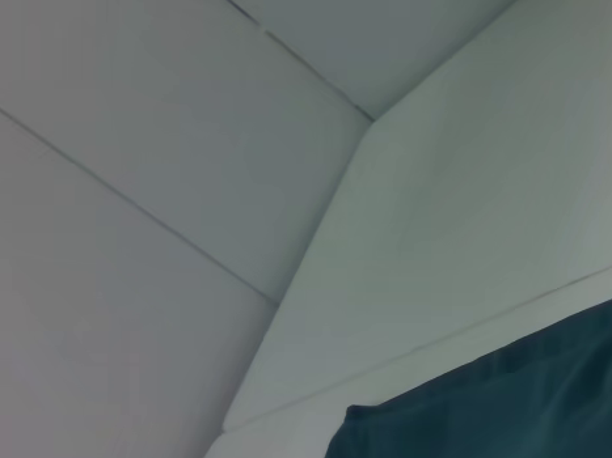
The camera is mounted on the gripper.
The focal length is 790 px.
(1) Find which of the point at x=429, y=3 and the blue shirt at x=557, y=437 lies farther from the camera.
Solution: point at x=429, y=3
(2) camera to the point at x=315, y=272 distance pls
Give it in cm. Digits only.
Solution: 108.0
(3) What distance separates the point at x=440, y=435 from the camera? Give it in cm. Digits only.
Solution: 55.4
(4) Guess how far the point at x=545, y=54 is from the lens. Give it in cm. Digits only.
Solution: 85.1
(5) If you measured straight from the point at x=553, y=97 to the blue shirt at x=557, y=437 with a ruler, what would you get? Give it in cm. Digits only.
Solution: 41.2
